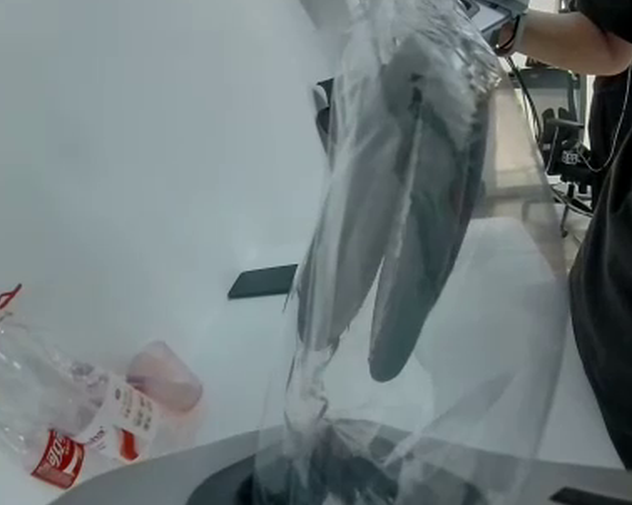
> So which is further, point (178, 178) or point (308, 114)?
point (308, 114)
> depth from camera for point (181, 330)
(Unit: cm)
39.5cm
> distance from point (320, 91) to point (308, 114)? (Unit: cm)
25.1cm
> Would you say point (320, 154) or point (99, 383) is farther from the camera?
point (320, 154)
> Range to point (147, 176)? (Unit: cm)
37.8cm
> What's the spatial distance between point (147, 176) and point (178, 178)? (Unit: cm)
6.6cm
